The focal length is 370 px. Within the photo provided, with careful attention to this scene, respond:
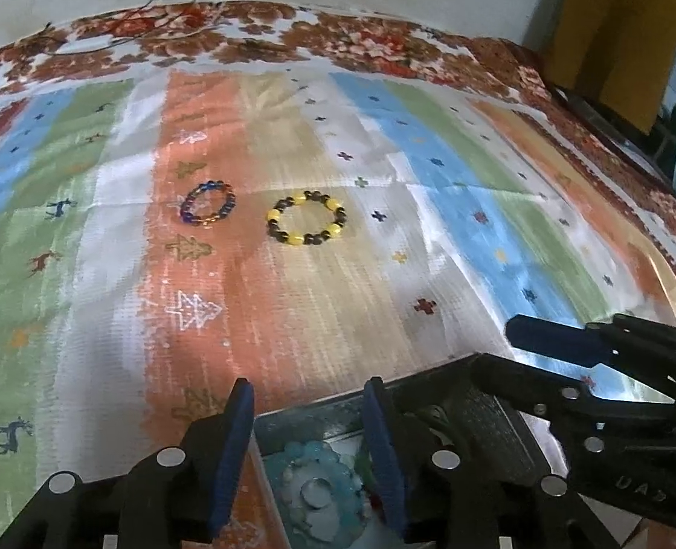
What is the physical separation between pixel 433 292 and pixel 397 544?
215 millimetres

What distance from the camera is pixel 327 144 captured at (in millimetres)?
464

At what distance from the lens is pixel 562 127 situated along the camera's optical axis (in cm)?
86.9

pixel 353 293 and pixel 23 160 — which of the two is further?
pixel 23 160

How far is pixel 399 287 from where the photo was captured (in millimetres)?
327

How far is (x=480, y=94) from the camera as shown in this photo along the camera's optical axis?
859mm

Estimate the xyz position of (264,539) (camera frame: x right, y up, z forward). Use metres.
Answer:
(-0.038, -0.148, 0.167)

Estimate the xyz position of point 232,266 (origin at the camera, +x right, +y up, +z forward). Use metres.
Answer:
(-0.088, 0.007, 0.301)

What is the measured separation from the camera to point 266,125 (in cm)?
48.1

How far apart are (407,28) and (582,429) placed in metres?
1.167

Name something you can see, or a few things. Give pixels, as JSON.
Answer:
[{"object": "pale blue bracelet", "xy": [322, 490]}]

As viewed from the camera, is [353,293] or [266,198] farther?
[266,198]

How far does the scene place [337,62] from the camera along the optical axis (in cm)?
73.6

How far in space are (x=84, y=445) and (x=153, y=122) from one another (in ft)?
1.419

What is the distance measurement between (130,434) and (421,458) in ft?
0.624

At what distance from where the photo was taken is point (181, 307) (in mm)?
261

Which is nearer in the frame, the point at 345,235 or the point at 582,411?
the point at 582,411

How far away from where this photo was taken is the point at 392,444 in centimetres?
8.2
